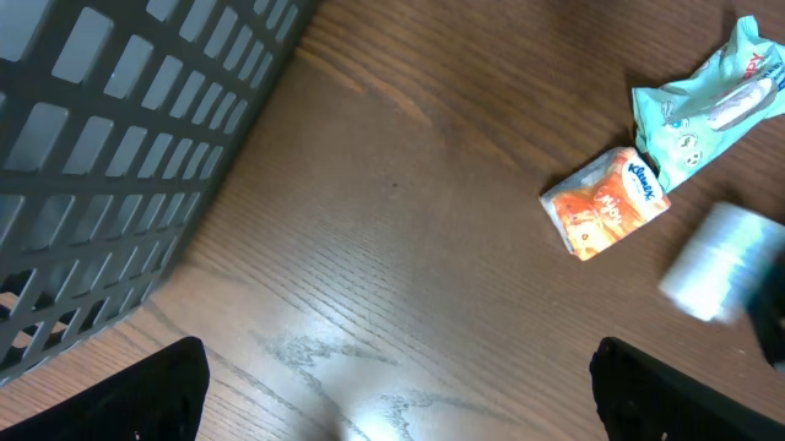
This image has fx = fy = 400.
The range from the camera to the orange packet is 27 centimeters.
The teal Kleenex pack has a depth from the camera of 26 centimeters.
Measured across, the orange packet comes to 7 centimeters.
